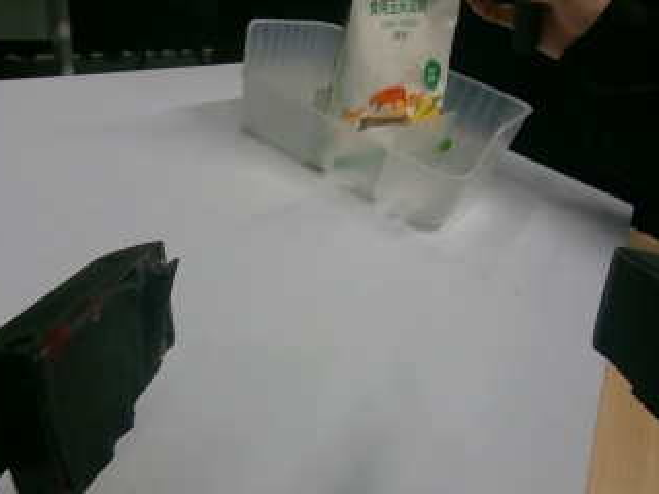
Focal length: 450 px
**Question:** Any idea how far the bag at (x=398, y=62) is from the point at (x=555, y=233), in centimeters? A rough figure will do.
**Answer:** Estimated: 21 centimeters.

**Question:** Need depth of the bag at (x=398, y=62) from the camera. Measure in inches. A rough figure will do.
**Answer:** Maybe 14 inches.

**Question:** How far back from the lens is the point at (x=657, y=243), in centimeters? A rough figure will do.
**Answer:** It's 49 centimeters away.

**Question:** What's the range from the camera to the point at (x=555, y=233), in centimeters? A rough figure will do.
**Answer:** I'd say 40 centimeters.

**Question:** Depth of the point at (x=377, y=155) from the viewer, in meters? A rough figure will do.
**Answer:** It's about 0.34 meters away.

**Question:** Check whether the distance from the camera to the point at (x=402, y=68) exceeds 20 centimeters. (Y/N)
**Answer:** Y.

